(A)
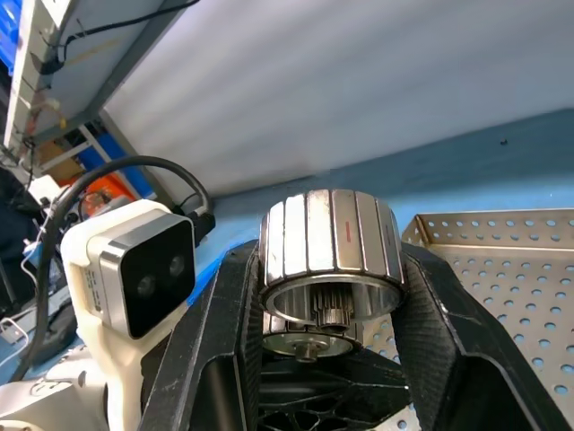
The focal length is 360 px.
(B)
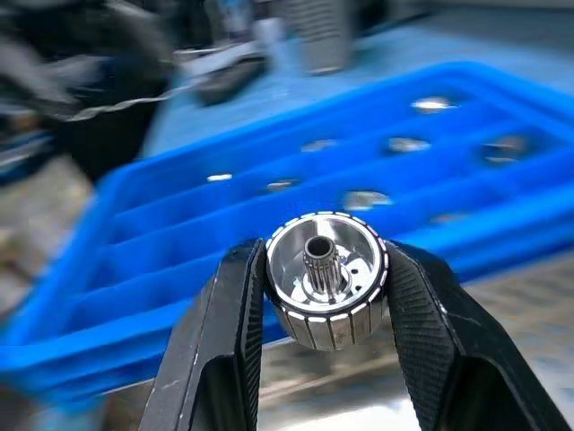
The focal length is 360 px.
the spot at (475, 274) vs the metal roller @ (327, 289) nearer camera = The metal roller @ (327, 289)
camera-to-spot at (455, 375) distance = 61 millimetres
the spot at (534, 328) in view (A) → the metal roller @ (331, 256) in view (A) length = 237 millimetres
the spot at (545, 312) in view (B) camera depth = 162 millimetres
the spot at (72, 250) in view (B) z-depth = 233 millimetres
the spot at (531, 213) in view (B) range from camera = 148 millimetres
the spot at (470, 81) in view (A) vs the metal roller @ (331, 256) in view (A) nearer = The metal roller @ (331, 256) in view (A)
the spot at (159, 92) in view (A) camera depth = 877 millimetres
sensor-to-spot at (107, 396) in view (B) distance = 176 millimetres
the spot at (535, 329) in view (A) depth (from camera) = 237 millimetres
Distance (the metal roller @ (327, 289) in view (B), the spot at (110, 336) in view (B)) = 118 millimetres
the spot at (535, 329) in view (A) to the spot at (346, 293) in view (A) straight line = 216 millimetres
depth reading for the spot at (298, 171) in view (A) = 795 millimetres
